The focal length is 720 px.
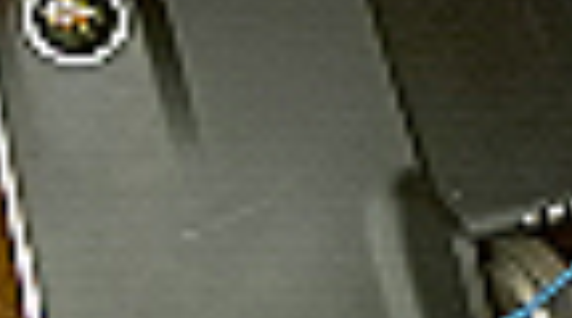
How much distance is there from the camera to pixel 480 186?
17.84 inches

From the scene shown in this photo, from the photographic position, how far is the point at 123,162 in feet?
1.39

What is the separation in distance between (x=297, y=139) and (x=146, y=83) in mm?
90

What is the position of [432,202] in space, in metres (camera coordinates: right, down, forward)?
(0.085, 0.025, 0.411)

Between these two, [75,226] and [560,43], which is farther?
[560,43]

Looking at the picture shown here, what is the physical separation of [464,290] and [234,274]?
0.13 metres

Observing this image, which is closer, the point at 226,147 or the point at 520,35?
the point at 226,147

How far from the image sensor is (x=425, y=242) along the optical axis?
1.323 ft

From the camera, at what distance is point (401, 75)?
0.48 metres

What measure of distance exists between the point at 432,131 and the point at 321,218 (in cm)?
10.5

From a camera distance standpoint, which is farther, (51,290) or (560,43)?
(560,43)

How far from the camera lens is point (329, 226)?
16.33 inches

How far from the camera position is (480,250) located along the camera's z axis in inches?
16.08

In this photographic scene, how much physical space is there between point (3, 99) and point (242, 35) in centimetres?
13.3

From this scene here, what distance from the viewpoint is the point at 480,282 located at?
0.39 meters

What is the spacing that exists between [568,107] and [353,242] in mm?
189

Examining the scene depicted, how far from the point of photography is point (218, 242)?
1.360 feet

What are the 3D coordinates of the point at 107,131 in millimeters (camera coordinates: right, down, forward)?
(-96, -15, 428)

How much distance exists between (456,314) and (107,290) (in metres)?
0.19

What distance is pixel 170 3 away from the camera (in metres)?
0.45

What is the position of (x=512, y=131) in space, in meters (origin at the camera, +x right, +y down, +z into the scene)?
(0.152, -0.019, 0.469)
